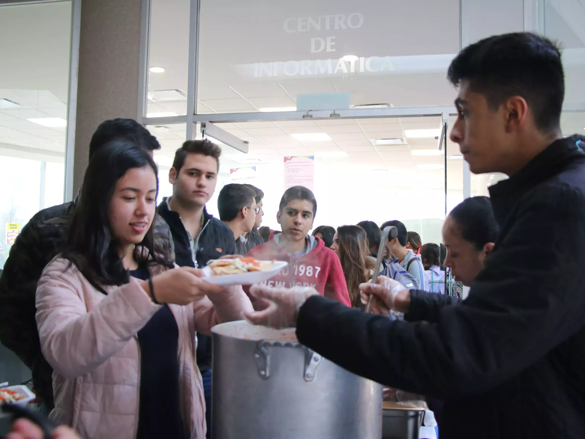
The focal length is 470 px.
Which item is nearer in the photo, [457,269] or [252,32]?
[457,269]

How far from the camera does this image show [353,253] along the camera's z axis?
12.3 ft

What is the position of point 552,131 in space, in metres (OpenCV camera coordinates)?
(0.56, -0.19, 1.01)

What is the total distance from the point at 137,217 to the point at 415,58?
3.25m

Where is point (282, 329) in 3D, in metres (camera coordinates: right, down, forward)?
(-0.03, 0.35, 1.48)

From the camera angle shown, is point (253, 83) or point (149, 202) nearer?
point (149, 202)

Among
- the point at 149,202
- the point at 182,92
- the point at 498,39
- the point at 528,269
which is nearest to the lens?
the point at 528,269

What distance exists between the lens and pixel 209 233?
105 inches

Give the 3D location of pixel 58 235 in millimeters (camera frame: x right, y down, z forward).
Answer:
(-863, 60, 1732)

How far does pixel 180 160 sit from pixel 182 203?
0.25 meters

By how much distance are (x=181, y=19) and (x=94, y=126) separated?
1.28 m

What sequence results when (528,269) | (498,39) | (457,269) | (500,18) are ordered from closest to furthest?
(528,269) < (498,39) < (457,269) < (500,18)

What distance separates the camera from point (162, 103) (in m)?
4.61

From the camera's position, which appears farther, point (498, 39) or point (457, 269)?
point (457, 269)

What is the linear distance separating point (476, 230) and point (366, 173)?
11107 mm

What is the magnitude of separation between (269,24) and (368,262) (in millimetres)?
2303

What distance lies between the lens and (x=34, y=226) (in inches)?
69.6

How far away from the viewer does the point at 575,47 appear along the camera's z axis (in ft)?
8.86

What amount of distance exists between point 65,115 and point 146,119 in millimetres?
825

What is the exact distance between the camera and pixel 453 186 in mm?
15204

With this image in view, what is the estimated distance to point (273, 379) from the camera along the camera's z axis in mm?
1135

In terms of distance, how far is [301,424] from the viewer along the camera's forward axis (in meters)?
1.13

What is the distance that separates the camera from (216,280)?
1158 millimetres
